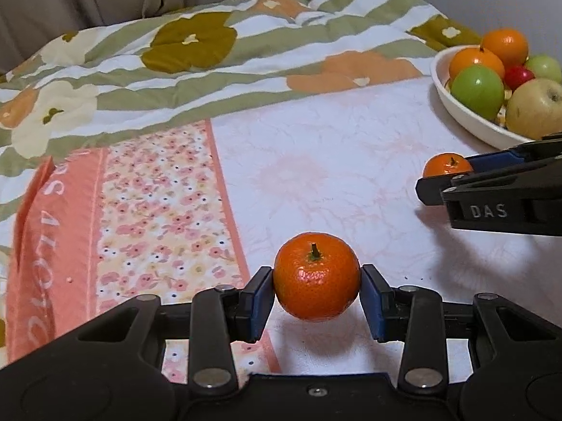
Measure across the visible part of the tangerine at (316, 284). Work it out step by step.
True span ≈ 3.6 cm
Edge pixels: (316, 232), (316, 321)
Apparent span = 321 - 232 = 89 px
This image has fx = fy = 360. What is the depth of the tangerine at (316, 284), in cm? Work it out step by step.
Distance = focal length · true span / apparent span = 360 · 3.6 / 89 = 14.6 cm
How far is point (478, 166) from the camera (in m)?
0.226
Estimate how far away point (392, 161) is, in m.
0.290
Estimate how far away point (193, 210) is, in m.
0.256
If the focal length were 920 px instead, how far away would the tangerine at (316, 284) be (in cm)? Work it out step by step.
Distance = focal length · true span / apparent span = 920 · 3.6 / 89 = 37.2 cm
